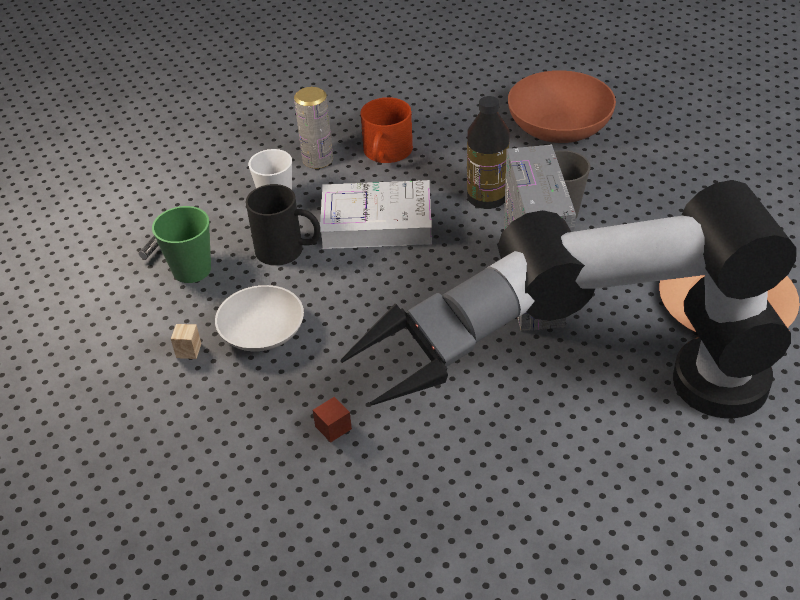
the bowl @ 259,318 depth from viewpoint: 1.53 m
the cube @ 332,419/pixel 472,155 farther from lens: pixel 472,155
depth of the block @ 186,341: 1.46 m
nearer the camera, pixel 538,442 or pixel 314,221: pixel 538,442
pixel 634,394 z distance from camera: 1.40 m
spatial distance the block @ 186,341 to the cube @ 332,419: 0.26 m
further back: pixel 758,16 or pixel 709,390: pixel 758,16
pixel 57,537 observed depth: 1.28 m
